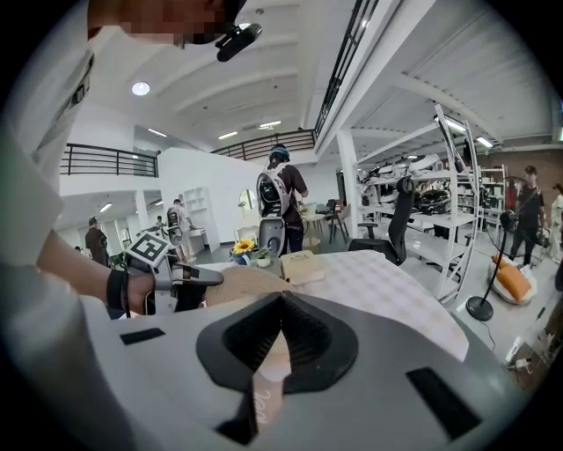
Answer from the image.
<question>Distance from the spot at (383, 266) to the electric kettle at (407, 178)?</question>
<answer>There isn't an electric kettle in this view.</answer>
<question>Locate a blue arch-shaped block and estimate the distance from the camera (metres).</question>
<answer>I can't spot any blue arch-shaped block.</answer>
